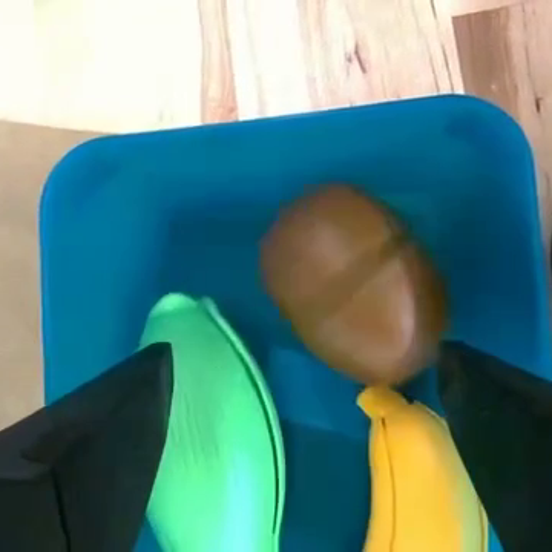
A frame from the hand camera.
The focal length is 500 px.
Query: With y measured downward from the top of the image, whose center has the higher y number, the yellow banana at pixel (423, 476) or the brown kiwi at pixel (354, 295)?
Result: The yellow banana
Query: Calling sorted(objects, key=lambda o: o.y) on pixel coordinates with y pointing down, which is last, the yellow banana at pixel (423, 476) or the teal tupperware at pixel (287, 200)?
Result: The yellow banana
Query: If a waterline drawn on the image rose steadily from its bottom edge, which of the green pepper at pixel (216, 423) or the brown kiwi at pixel (354, 295) would it reach first?
Result: The green pepper
Query: If this photo were rotated 180 degrees, would the yellow banana at pixel (423, 476) end up left of centre?
Result: Yes
